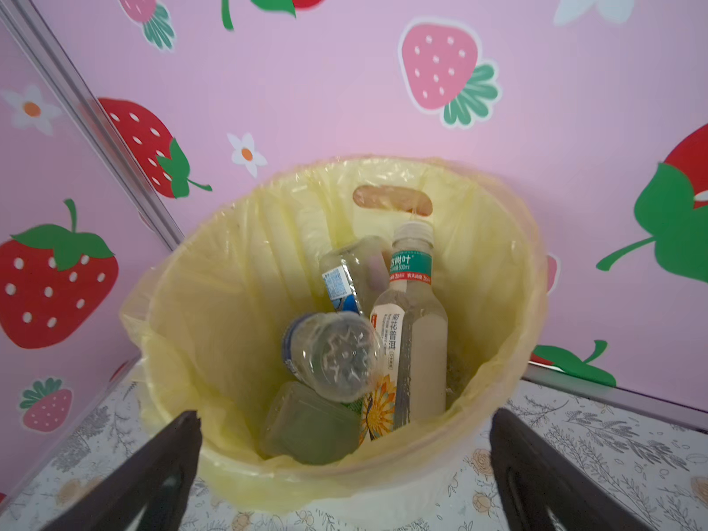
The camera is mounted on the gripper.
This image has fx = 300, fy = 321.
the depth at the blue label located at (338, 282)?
31.4 cm from the camera.
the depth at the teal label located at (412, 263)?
28.1 cm from the camera.
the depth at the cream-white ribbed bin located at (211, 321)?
26.3 cm from the camera.
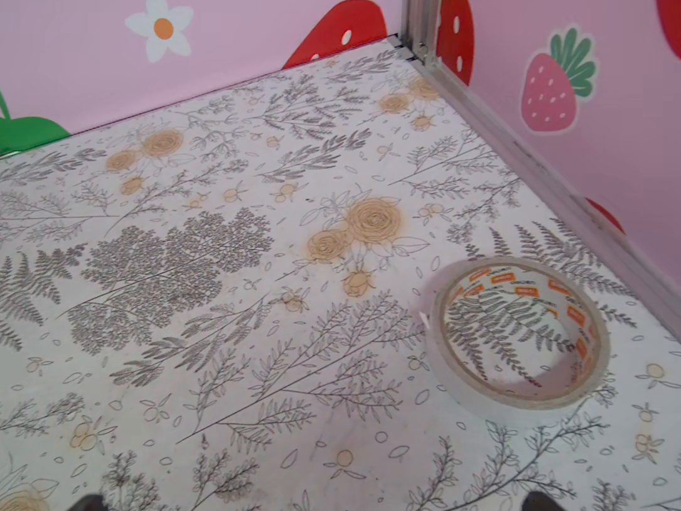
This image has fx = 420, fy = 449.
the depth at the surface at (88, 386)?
25.1 cm from the camera.
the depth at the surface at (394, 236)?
30.9 cm from the camera.
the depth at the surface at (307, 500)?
20.8 cm from the camera.
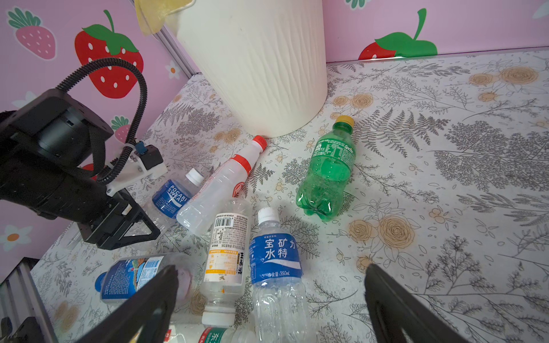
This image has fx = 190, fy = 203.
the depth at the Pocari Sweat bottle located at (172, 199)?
33.9 cm from the camera.
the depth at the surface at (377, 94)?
37.1 cm from the camera.
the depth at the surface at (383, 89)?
37.3 cm from the camera.
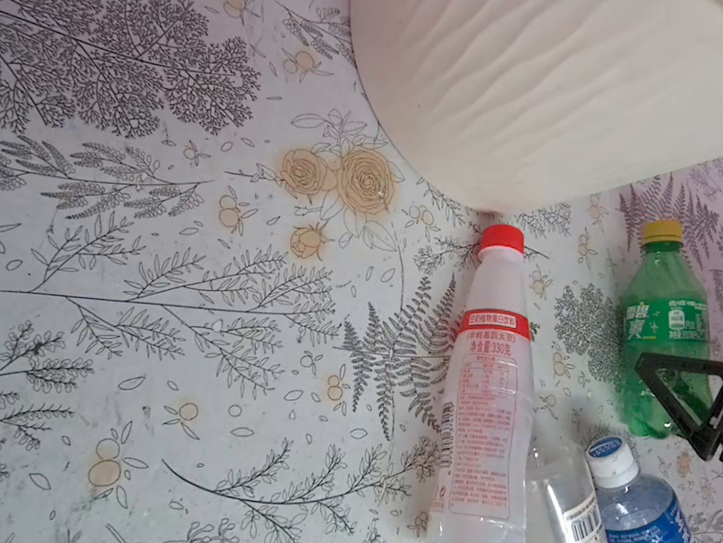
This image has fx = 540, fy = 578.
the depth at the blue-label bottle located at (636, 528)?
33.8 cm from the camera.
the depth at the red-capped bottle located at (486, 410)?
30.1 cm from the camera.
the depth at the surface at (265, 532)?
29.3 cm from the camera.
